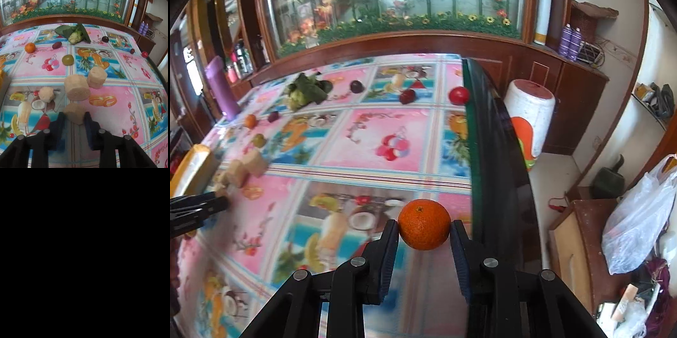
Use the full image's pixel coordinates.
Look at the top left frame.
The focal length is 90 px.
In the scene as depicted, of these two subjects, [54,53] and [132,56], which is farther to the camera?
[132,56]

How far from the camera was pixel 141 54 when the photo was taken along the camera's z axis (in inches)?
12.47

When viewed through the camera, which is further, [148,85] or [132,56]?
[132,56]

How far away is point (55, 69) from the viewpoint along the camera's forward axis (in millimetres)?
176

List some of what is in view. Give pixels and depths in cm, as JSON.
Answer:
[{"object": "tablecloth", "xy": [46, 62], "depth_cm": 18.6}]

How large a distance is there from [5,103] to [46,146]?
12.9 cm

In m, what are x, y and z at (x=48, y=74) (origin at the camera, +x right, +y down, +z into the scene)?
(-0.071, -0.020, 0.165)

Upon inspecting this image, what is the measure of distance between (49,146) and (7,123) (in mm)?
104

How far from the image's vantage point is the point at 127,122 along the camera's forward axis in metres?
0.13

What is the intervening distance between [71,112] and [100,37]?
0.33 meters

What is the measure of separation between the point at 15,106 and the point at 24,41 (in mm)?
282

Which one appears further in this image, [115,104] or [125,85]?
[125,85]

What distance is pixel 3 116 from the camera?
9.5 centimetres

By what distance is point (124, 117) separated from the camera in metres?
0.14

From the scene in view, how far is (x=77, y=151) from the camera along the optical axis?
0.09 metres

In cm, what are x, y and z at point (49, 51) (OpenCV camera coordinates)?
(-9.4, -9.3, 21.7)

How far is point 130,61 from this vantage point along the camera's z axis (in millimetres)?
254

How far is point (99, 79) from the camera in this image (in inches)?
5.44
